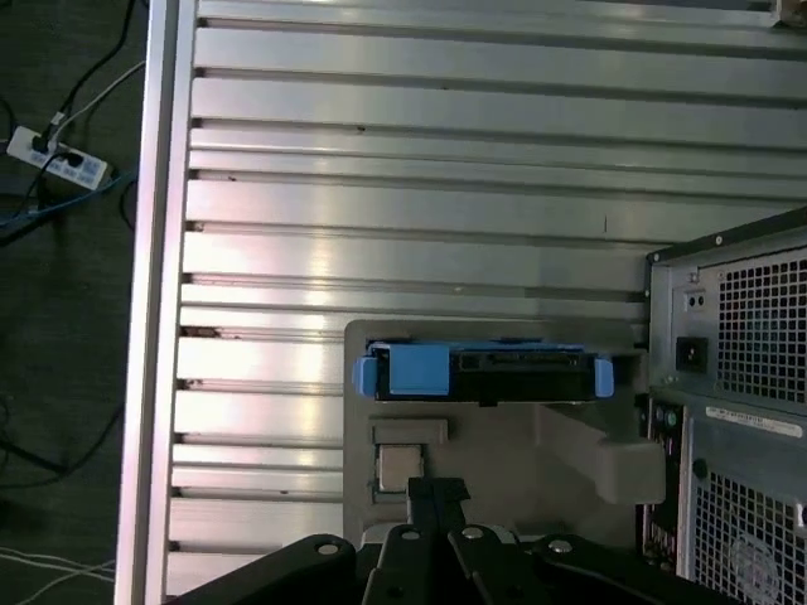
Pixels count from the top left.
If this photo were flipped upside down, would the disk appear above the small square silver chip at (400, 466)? no
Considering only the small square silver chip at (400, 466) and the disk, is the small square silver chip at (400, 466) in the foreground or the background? the background
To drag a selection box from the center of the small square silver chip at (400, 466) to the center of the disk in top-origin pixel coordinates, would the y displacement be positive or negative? negative
